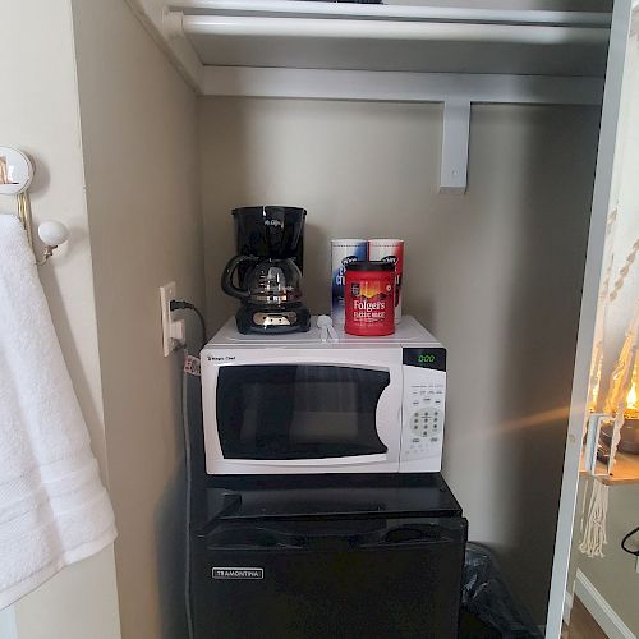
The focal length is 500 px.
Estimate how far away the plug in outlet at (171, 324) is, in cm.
92.3
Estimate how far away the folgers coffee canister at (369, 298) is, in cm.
99.0
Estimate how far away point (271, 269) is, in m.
1.06
